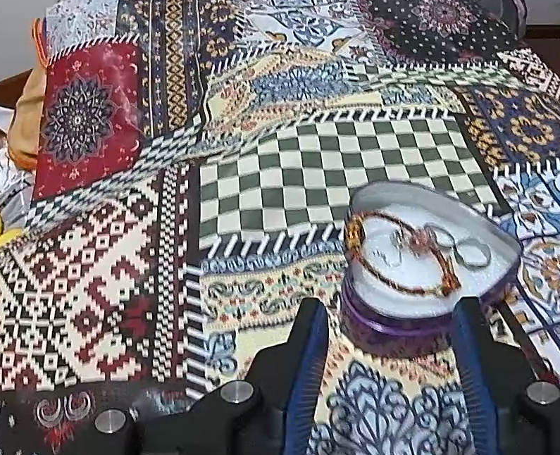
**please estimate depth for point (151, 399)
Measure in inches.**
Somewhere near 7.9in.

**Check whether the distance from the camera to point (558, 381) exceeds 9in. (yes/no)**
No.

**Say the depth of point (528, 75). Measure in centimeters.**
52.4cm.

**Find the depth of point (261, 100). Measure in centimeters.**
It's about 44.7cm away.

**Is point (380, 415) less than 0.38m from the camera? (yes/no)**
Yes.

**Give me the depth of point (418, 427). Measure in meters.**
Depth: 0.172m.

